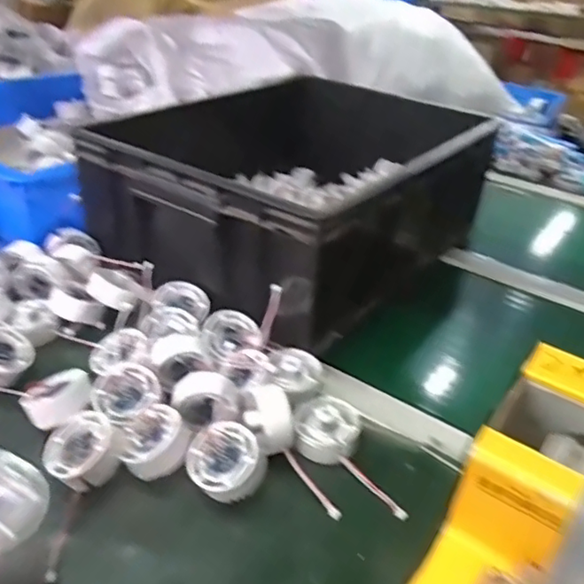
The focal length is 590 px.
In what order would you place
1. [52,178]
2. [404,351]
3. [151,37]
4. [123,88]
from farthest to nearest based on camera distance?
1. [123,88]
2. [151,37]
3. [404,351]
4. [52,178]

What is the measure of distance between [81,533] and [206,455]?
0.103 m

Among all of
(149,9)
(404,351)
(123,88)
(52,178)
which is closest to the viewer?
(52,178)

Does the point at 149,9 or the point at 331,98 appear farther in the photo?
the point at 149,9

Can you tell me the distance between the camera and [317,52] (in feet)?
3.292

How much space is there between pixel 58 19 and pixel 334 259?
5.422 ft

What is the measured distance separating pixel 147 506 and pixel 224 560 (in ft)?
0.257

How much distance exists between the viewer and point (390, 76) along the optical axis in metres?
1.099

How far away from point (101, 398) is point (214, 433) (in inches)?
4.25

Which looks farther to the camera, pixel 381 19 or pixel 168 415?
pixel 381 19

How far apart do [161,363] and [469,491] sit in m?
0.301

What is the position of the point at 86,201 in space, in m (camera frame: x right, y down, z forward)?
(-0.242, -0.106, 0.697)

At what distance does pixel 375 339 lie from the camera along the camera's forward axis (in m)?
0.761

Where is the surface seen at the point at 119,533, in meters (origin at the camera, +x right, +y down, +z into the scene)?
(-0.127, 0.178, 0.437)

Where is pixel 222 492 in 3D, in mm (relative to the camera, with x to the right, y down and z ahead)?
(-51, 149, 440)

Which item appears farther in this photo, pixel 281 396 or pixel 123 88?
pixel 123 88

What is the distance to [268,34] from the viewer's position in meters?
1.032

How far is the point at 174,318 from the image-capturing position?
1.935 feet

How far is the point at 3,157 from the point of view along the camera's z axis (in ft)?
3.305

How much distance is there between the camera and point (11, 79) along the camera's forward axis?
3.432 ft

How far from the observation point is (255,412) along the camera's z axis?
19.27 inches

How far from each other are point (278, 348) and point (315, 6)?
2.588 feet

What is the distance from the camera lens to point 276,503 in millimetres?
455
